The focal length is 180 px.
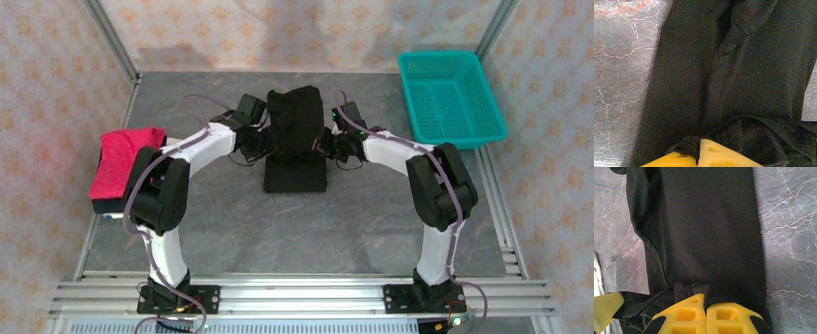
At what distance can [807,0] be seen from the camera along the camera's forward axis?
18.3 centimetres

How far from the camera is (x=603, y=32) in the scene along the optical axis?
109 mm

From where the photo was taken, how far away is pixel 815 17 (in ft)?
0.638

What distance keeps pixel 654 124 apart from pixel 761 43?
4.56 inches

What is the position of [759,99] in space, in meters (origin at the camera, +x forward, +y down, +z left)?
(0.172, 0.015, -0.051)

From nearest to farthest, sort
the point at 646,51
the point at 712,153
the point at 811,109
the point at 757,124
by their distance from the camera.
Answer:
the point at 712,153, the point at 646,51, the point at 757,124, the point at 811,109

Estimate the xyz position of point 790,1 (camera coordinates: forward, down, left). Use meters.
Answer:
(0.172, -0.077, -0.080)

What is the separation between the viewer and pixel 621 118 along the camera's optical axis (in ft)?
0.406

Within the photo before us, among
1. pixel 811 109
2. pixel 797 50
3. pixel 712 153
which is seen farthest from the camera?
pixel 811 109

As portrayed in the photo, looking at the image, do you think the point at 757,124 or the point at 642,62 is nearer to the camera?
the point at 642,62

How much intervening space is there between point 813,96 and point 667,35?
0.643 ft

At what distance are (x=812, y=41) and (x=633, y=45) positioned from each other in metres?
0.185

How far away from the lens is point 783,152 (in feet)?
0.470

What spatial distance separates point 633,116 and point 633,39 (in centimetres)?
5.5

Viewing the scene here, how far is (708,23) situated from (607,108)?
9.5 cm

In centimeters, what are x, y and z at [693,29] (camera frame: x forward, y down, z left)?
(13.2, -4.0, 0.9)

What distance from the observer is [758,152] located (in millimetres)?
138

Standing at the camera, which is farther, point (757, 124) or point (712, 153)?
point (757, 124)

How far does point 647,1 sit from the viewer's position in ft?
0.388

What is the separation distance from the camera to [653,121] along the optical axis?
0.132 meters

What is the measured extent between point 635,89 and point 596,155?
0.176ft

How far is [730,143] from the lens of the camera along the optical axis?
5.07 inches

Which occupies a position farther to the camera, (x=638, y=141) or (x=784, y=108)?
(x=784, y=108)
